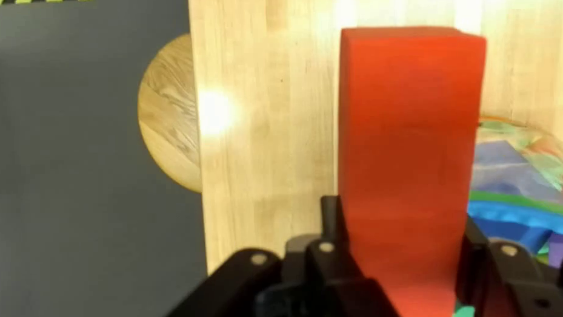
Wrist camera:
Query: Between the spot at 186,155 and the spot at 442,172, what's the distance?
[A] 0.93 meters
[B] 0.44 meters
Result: A
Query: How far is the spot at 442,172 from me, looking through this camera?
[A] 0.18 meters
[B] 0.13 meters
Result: B
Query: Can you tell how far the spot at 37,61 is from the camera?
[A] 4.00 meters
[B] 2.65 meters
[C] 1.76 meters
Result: C
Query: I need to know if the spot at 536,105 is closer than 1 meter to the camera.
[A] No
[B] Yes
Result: B
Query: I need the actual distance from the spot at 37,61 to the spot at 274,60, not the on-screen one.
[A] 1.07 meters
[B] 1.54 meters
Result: B
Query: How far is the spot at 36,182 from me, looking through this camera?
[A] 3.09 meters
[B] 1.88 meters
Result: B
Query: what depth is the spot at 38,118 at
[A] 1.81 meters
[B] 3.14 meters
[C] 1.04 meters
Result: A
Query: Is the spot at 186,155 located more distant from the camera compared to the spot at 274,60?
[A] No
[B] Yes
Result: B
